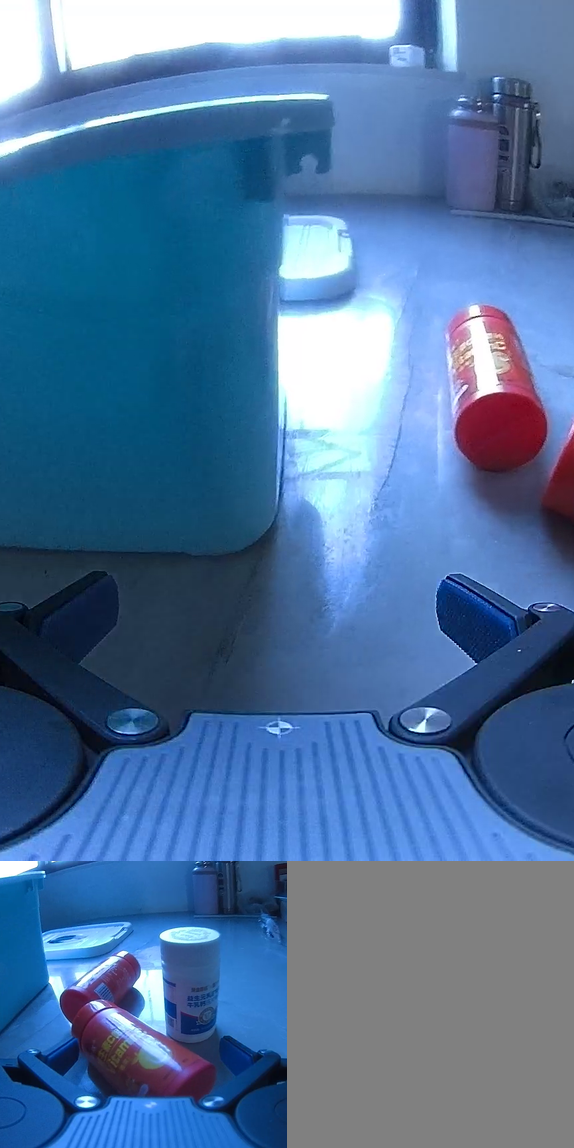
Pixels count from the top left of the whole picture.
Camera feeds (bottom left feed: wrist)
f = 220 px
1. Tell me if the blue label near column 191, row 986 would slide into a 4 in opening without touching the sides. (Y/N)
Y.
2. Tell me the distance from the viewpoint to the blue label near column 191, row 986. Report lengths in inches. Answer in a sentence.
The camera depth at the blue label near column 191, row 986 is 6.7 in.
